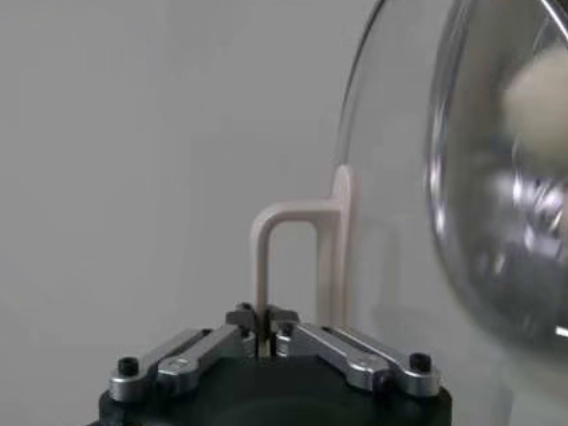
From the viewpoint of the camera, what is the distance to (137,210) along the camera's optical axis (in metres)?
0.521

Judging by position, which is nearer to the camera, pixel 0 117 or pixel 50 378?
pixel 0 117

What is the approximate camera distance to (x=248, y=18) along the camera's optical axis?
0.512 meters

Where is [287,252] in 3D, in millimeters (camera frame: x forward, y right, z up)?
(542, 2, -48)

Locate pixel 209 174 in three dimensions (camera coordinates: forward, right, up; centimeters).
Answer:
(52.4, -9.1, 4.6)

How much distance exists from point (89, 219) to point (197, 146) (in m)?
0.160

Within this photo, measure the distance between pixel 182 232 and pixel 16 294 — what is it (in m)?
0.227

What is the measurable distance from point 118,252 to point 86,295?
69 millimetres

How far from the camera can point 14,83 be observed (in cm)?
49.6

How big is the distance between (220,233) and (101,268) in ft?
0.508

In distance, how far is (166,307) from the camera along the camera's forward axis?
537 mm

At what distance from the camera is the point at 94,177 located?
512 mm

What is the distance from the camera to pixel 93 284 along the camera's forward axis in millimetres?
526

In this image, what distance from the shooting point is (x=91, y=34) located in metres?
0.498

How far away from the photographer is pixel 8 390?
533 mm
